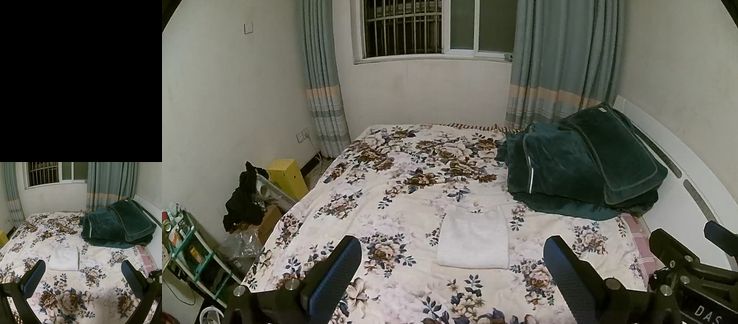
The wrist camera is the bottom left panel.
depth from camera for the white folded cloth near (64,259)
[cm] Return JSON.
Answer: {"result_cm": 80.2}
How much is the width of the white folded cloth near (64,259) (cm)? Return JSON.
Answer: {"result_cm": 27.7}
